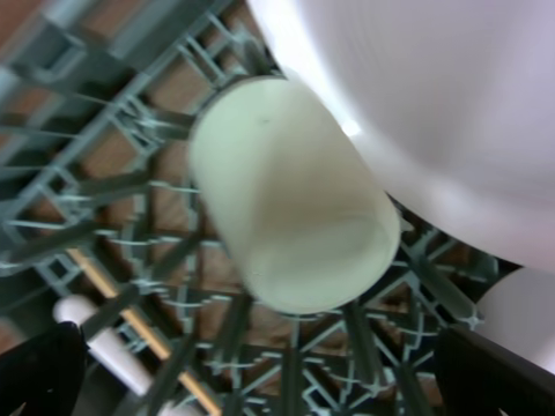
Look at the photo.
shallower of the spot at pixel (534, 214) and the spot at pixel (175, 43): The spot at pixel (534, 214)
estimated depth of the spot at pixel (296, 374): 245 millimeters
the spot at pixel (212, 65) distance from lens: 234 millimeters
